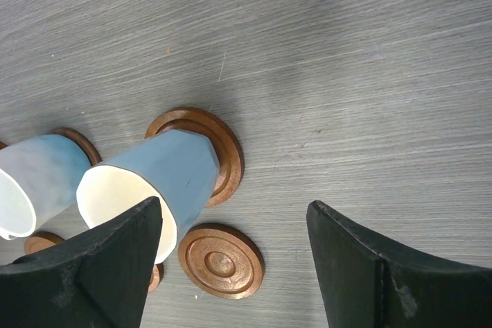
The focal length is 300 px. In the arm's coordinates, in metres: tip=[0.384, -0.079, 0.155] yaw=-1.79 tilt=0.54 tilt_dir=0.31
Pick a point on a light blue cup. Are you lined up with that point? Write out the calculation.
Light blue cup: pixel (21, 182)
Going straight down, the gripper lands at: (281, 128)
Offset right in the picture ~ -0.225 m
Offset up in the picture ~ -0.047 m
Picture right, in the arm's axes = (cos(yaw), sin(yaw)) = (cos(-1.79), sin(-1.79)) = (-0.217, -0.976)
Picture up, in the arm's axes = (-sin(yaw), cos(yaw)) = (0.976, -0.217)
Move = offset right * picture right + offset up * picture up = -0.225 * (-0.217, -0.976) + (-0.047) * (0.976, -0.217) = (0.003, 0.230) m
New position = tip + move = (0.384, -0.079) + (0.003, 0.230) = (0.387, 0.151) m
Length of the move = sqrt(0.003**2 + 0.230**2) = 0.230 m
Lined up (within 0.02 m)? 0.230 >= 0.02, so no
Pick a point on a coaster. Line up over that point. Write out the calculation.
Coaster: pixel (220, 254)
Going straight down, the gripper lands at: (281, 128)
Offset right in the picture ~ -0.064 m
Offset up in the picture ~ -0.164 m
Picture right, in the arm's axes = (cos(yaw), sin(yaw)) = (cos(-1.79), sin(-1.79)) = (-0.217, -0.976)
Picture up, in the arm's axes = (-sin(yaw), cos(yaw)) = (0.976, -0.217)
Move = offset right * picture right + offset up * picture up = -0.064 * (-0.217, -0.976) + (-0.164) * (0.976, -0.217) = (-0.146, 0.098) m
New position = tip + move = (0.384, -0.079) + (-0.146, 0.098) = (0.238, 0.019) m
Length of the move = sqrt((-0.146)**2 + 0.098**2) = 0.176 m
Already lined up (within 0.02 m)? 0.176 >= 0.02, so no
